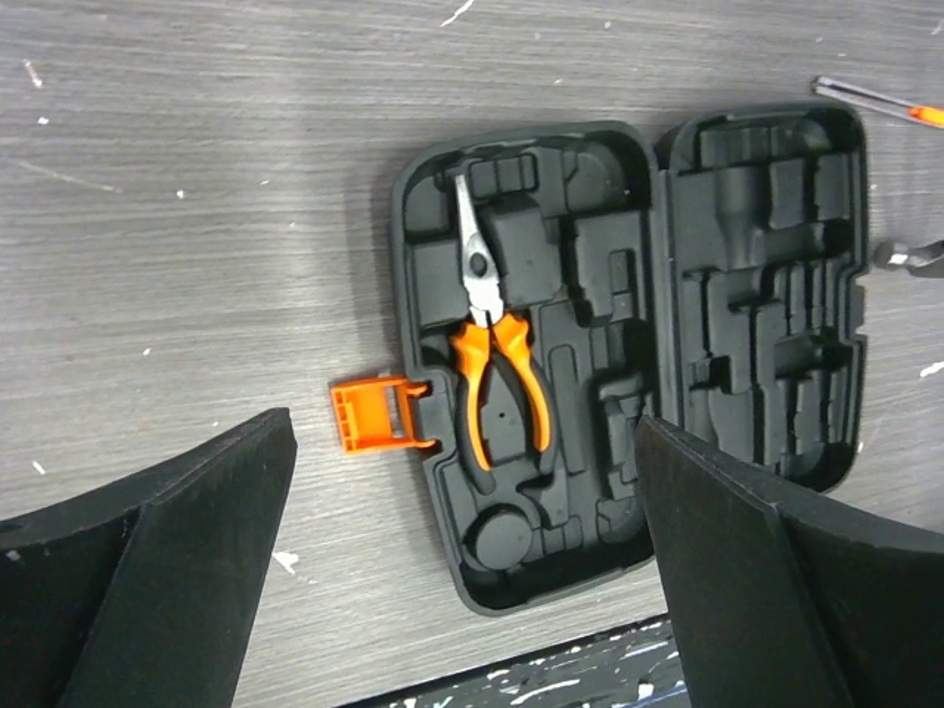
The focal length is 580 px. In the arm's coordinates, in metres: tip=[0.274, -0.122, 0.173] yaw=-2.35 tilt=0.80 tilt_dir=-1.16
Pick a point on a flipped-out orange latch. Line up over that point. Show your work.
Flipped-out orange latch: at (362, 401)
Going straight down, the gripper lands at: (354, 346)
Offset right in the picture ≈ 0.003 m
Offset up in the picture ≈ -0.028 m
Picture right, in the arm's axes = (cos(yaw), sin(yaw)) = (cos(-2.35), sin(-2.35)) = (-0.703, -0.711)
Picture up, in the arm's axes = (-sin(yaw), cos(yaw)) = (0.711, -0.703)
Move = offset right × picture right + offset up × picture up = 0.003 × (-0.703, -0.711) + (-0.028) × (0.711, -0.703) = (-0.022, 0.018) m
Target = tip + move = (0.274, -0.122) + (-0.022, 0.018) = (0.252, -0.104) m
Distance to move = √((-0.022)² + 0.018²) = 0.028 m
Lined up before moving (within 0.02 m)? 0.028 ≥ 0.02, so no
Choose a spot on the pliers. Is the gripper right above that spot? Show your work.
Pliers: at (509, 328)
Going straight down, the gripper lands at: (354, 346)
Offset right in the picture ≈ 0.074 m
Offset up in the picture ≈ 0.009 m
Picture right, in the arm's axes = (cos(yaw), sin(yaw)) = (cos(-2.35), sin(-2.35)) = (-0.703, -0.711)
Picture up, in the arm's axes = (-sin(yaw), cos(yaw)) = (0.711, -0.703)
Move = offset right × picture right + offset up × picture up = 0.074 × (-0.703, -0.711) + 0.009 × (0.711, -0.703) = (-0.046, -0.059) m
Target = tip + move = (0.274, -0.122) + (-0.046, -0.059) = (0.228, -0.181) m
Distance to move = √((-0.046)² + (-0.059)²) = 0.075 m
Lined up (within 0.02 m)? 0.075 ≥ 0.02, so no
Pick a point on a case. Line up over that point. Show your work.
Case: at (680, 273)
Going straight down, the gripper lands at: (354, 346)
Offset right in the picture ≈ 0.172 m
Offset up in the picture ≈ 0.038 m
Picture right, in the arm's axes = (cos(yaw), sin(yaw)) = (cos(-2.35), sin(-2.35)) = (-0.703, -0.711)
Picture up, in the arm's axes = (-sin(yaw), cos(yaw)) = (0.711, -0.703)
Move = offset right × picture right + offset up × picture up = 0.172 × (-0.703, -0.711) + 0.038 × (0.711, -0.703) = (-0.094, -0.149) m
Target = tip + move = (0.274, -0.122) + (-0.094, -0.149) = (0.180, -0.271) m
Distance to move = √((-0.094)² + (-0.149)²) = 0.176 m
Lined up before moving (within 0.02 m)? 0.176 ≥ 0.02, so no
